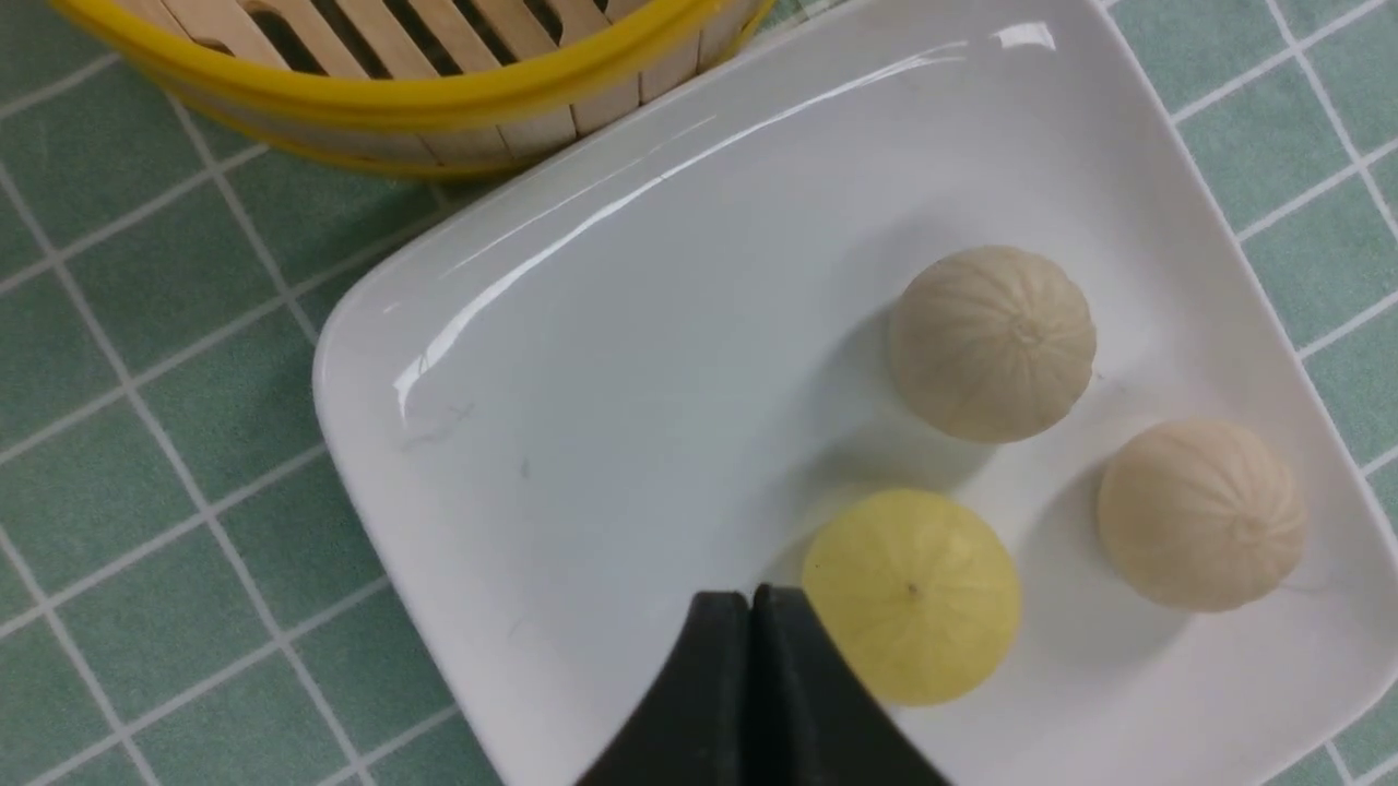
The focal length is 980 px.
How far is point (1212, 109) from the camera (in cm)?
30.6
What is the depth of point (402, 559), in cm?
25.1
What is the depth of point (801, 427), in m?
0.277
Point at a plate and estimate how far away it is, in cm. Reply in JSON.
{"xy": [608, 405], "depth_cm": 27.1}
